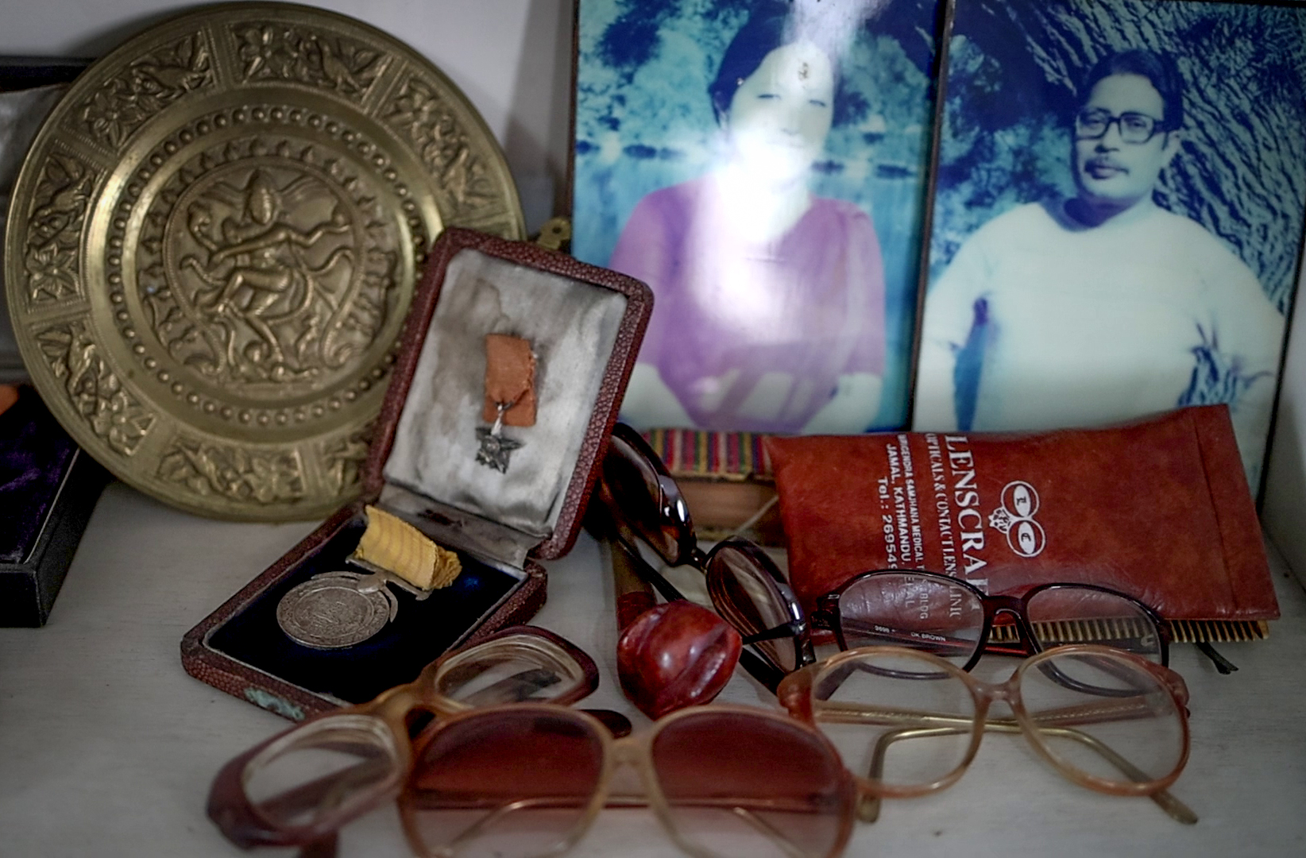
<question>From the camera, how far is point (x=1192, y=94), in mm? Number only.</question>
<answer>613</answer>
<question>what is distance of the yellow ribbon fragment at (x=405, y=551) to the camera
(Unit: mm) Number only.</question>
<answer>583</answer>
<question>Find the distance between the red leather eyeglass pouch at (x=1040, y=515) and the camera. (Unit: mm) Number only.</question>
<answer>591</answer>
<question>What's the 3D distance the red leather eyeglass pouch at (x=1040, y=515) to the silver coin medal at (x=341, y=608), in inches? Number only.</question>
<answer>9.1</answer>
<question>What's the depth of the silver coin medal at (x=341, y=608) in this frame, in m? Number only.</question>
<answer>0.573</answer>
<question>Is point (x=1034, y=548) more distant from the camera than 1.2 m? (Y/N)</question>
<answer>N.</answer>
